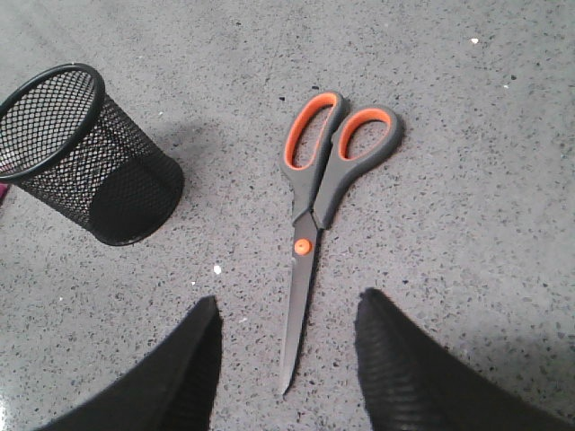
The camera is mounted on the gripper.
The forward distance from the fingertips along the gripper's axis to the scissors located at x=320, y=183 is 6.7 inches.
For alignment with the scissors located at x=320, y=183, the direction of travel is right.
